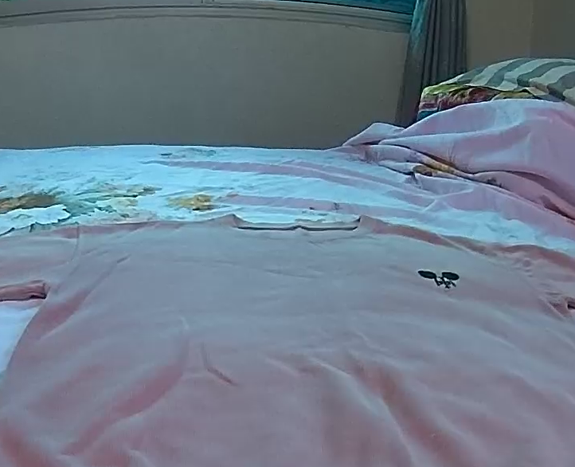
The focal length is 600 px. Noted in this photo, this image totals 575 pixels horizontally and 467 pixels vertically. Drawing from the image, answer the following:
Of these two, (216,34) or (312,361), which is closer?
(312,361)

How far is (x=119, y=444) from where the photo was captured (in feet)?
0.963

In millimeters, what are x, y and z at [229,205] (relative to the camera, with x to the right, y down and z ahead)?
(-78, -39, 817)

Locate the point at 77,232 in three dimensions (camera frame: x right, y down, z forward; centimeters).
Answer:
(-23.8, -0.7, 65.2)

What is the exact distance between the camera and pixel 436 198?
94.6 centimetres

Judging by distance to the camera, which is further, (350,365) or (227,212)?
(227,212)

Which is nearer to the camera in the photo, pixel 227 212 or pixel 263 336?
pixel 263 336

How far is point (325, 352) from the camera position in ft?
1.368

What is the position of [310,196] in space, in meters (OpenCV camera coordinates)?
(0.035, -0.057, 0.910)

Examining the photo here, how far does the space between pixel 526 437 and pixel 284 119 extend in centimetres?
172.6

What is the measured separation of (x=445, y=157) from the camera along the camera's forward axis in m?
1.055

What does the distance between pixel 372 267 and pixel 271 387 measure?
0.880 ft

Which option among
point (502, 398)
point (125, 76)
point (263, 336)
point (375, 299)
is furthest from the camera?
point (125, 76)

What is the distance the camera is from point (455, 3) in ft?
6.198

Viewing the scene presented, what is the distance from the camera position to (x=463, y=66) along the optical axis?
6.406 ft

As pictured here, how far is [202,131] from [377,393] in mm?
1669

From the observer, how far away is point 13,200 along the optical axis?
0.815m

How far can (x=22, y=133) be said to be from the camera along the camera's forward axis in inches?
72.87

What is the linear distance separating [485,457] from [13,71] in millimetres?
1934

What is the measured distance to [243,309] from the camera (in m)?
0.481

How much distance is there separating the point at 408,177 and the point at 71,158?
2.177ft

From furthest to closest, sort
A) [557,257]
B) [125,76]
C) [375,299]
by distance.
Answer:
[125,76] → [557,257] → [375,299]

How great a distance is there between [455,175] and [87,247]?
2.145 ft
